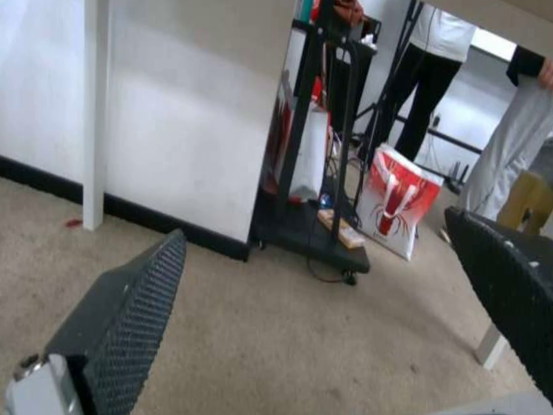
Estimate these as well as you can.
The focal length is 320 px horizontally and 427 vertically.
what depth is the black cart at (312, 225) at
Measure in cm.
115.0

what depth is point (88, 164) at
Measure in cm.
82.4

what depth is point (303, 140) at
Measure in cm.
108.6

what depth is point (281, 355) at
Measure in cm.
75.3

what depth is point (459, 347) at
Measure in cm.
100.2

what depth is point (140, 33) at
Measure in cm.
80.8

